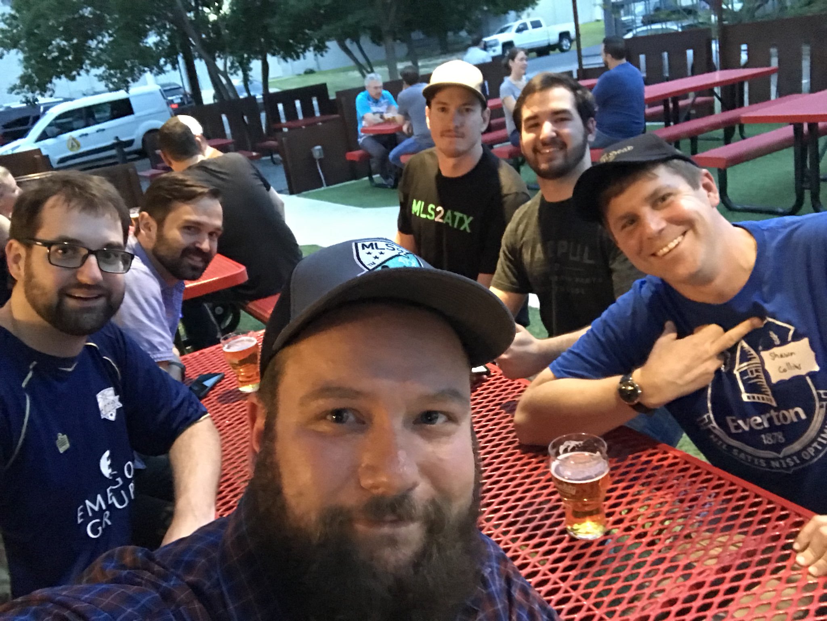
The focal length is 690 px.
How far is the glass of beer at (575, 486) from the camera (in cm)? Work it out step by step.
Opposite edges: (577, 433), (587, 539)
Real size ≈ 19.3 cm
Size in pixels = √((587 − 577)² + (539 − 433)²) = 106 px
Distance from the camera = focal length × real size / size in pixels = 690 × 19.3 / 106 = 125.6 cm
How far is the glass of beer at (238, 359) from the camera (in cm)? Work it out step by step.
Opposite edges: (231, 333), (253, 392)
Real size ≈ 18.4 cm
Size in pixels = √((253 − 231)² + (392 − 333)²) = 63 px
Distance from the camera = focal length × real size / size in pixels = 690 × 18.4 / 63 = 201.5 cm
